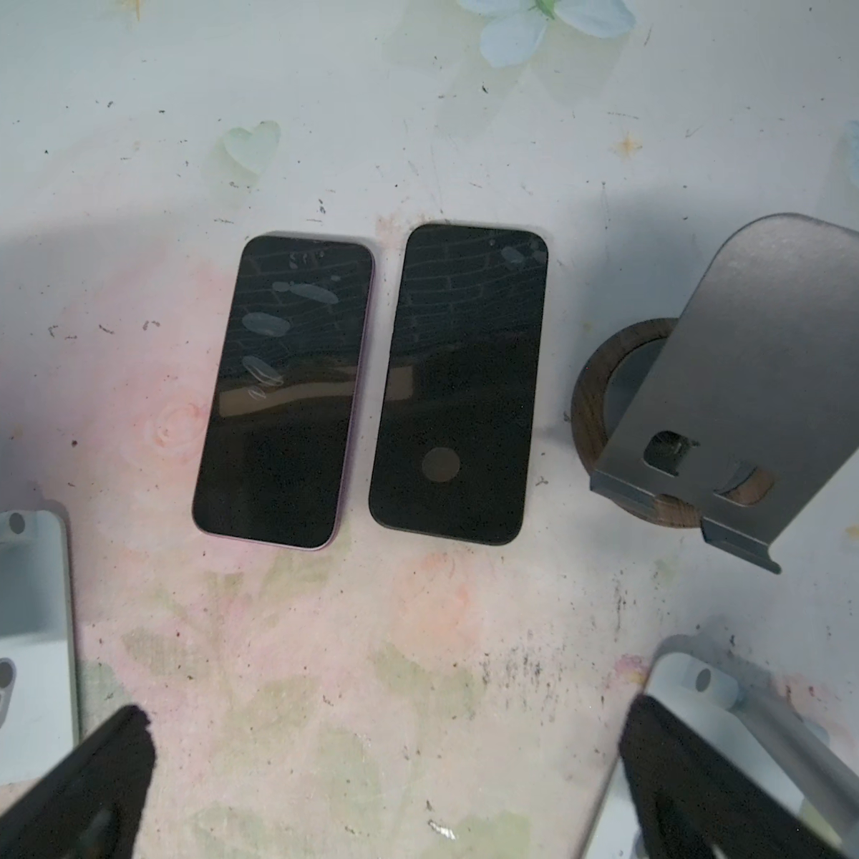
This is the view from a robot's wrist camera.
Question: Once the picture is given a quarter turn to the right, is the pink-edged phone at (283, 395) positioned higher or lower than the black phone at (459, 388)?
Answer: higher

Question: If the pink-edged phone at (283, 395) slid into the black phone at (459, 388), which way would the black phone at (459, 388) get knocked from the camera's view, left or right?
Answer: right

